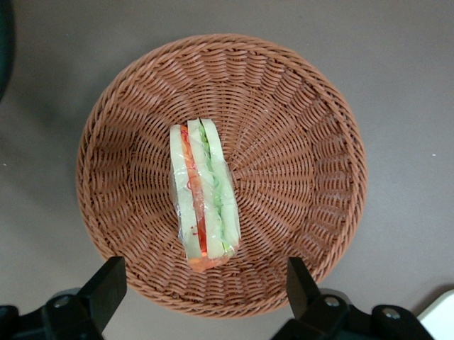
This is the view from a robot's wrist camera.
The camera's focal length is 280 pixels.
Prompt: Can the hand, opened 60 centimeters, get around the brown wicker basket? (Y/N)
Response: Y.

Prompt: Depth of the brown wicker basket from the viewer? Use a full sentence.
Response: The brown wicker basket appears at a camera distance of 31.0 centimeters.

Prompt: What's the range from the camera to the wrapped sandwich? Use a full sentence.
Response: In this image, the depth of the wrapped sandwich is roughly 23.1 centimeters.

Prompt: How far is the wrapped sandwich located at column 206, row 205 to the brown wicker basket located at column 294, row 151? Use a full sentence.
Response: distance from the wrapped sandwich located at column 206, row 205 to the brown wicker basket located at column 294, row 151 is roughly 13.3 centimeters

